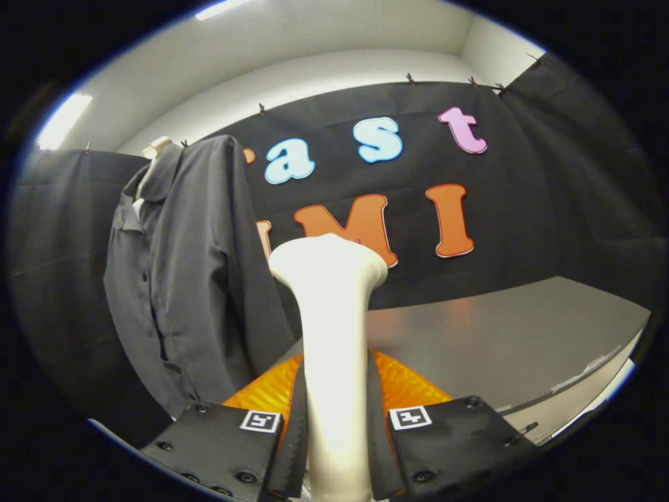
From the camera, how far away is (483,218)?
0.78 metres

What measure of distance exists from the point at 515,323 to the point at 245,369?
1.278 ft

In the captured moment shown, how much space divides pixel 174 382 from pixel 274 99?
1535mm

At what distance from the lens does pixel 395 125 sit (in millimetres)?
834

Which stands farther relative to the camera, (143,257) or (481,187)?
(481,187)

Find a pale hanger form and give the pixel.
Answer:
(155, 148)

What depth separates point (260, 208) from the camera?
95.1 centimetres

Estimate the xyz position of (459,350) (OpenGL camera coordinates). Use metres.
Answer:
(0.154, -0.139, -0.225)

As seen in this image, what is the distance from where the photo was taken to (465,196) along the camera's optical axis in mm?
792

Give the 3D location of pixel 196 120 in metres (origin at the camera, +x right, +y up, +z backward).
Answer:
(-1.137, 1.250, -1.309)

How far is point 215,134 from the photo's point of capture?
1067mm

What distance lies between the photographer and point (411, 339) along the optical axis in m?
0.29

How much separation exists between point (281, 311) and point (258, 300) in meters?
0.05

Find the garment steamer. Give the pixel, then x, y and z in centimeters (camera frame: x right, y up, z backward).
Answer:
[332,335], at (-0.1, -5.2, -11.6)

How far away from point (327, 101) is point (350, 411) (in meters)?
1.25

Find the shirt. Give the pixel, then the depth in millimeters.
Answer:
[185, 279], 276 millimeters

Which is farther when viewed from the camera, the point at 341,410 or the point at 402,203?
the point at 402,203

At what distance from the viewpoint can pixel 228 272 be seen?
255 millimetres

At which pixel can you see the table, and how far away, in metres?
[513,335], 0.209 metres

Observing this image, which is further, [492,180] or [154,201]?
[492,180]

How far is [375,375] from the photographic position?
0.330 feet
